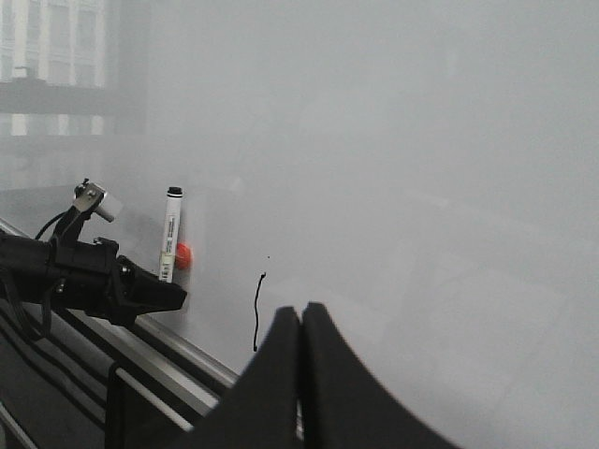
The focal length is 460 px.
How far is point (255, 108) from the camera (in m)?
0.41
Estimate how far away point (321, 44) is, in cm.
35.4
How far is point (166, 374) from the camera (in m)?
0.54
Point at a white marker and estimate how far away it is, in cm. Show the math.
Location: (175, 192)
Edges: (165, 280), (175, 187)
Apparent size = √((175 - 165)² + (280 - 187)²) = 94 px
Physical size ≈ 10.1 cm
Depth = focal length · physical size / apparent size = 460 · 10.1 / 94 = 49.4 cm
